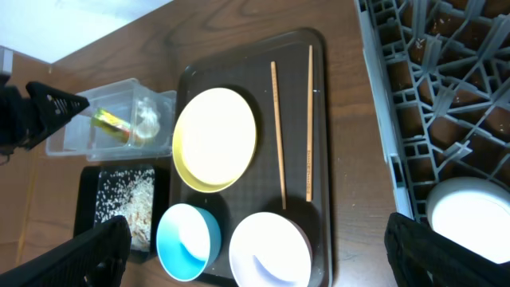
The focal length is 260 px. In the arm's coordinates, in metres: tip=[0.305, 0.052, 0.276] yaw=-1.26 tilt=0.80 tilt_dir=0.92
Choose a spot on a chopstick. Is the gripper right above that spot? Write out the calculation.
Chopstick: at (273, 64)
Spot straight below the gripper: (364, 208)
Gap right in the picture ≈ -0.122 m
Gap up in the picture ≈ 0.230 m
Picture right, in the arm's axes = (cos(yaw), sin(yaw)) = (cos(-1.26), sin(-1.26)) = (0.306, -0.952)
Picture up, in the arm's axes = (-sin(yaw), cos(yaw)) = (0.952, 0.306)
Move = gap right × picture right + gap up × picture up = -0.122 × (0.306, -0.952) + 0.230 × (0.952, 0.306) = (0.182, 0.187) m
New position = tip + move = (0.305, 0.052) + (0.182, 0.187) = (0.487, 0.239) m
Distance to move = √(0.182² + 0.187²) = 0.261 m
Lined up (within 0.02 m)? 0.261 ≥ 0.02, so no
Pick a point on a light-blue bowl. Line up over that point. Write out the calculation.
Light-blue bowl: at (188, 236)
Spot straight below the gripper: (364, 208)
Gap right in the picture ≈ -0.290 m
Gap up in the picture ≈ -0.057 m
Picture right, in the arm's axes = (cos(yaw), sin(yaw)) = (cos(-1.26), sin(-1.26)) = (0.306, -0.952)
Picture up, in the arm's axes = (-sin(yaw), cos(yaw)) = (0.952, 0.306)
Move = gap right × picture right + gap up × picture up = -0.290 × (0.306, -0.952) + (-0.057) × (0.952, 0.306) = (-0.143, 0.259) m
New position = tip + move = (0.305, 0.052) + (-0.143, 0.259) = (0.162, 0.311) m
Distance to move = √((-0.143)² + 0.259²) = 0.296 m
Already lined up (within 0.02 m)? 0.296 ≥ 0.02, so no
